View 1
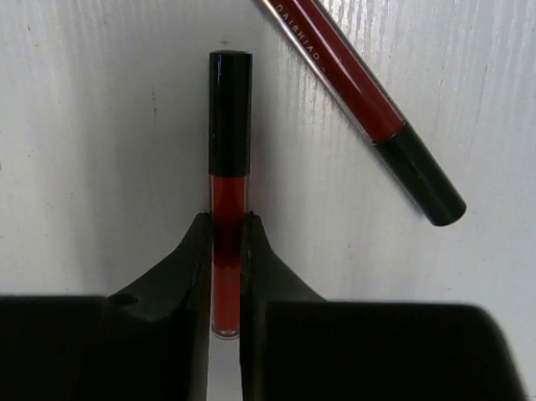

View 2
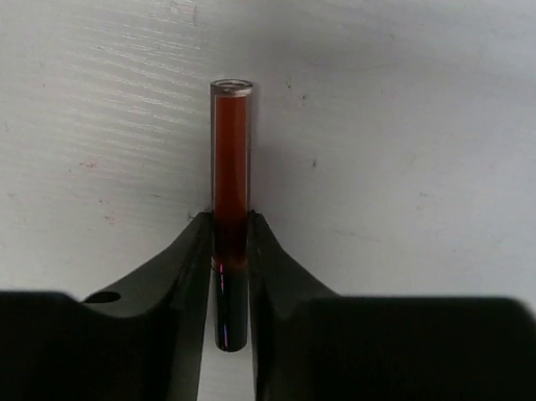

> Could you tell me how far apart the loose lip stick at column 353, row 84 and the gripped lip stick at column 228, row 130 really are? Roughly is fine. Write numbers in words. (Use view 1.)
Four centimetres.
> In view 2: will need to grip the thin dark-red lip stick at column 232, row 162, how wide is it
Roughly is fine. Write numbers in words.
One centimetre.
